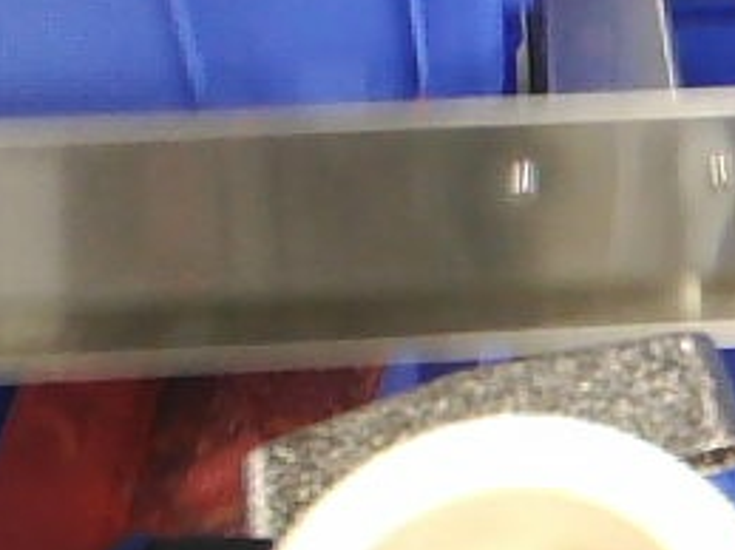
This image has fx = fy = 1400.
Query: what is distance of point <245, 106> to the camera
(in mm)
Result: approx. 424 mm
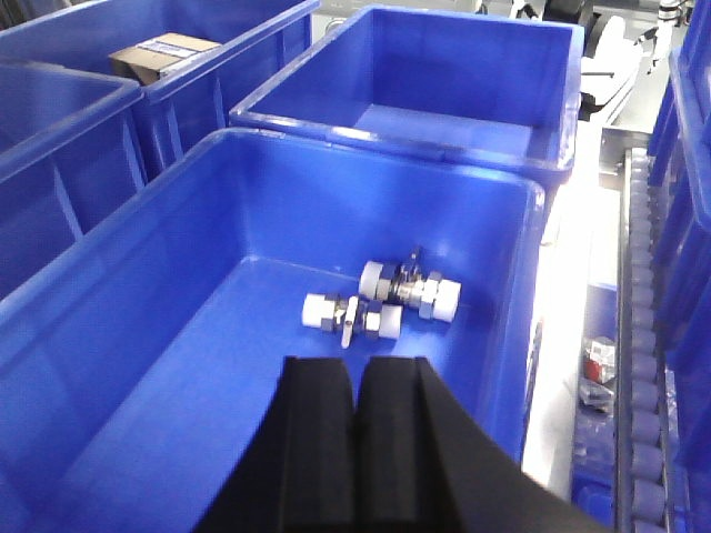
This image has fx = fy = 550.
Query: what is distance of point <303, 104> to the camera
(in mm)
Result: approx. 598 mm
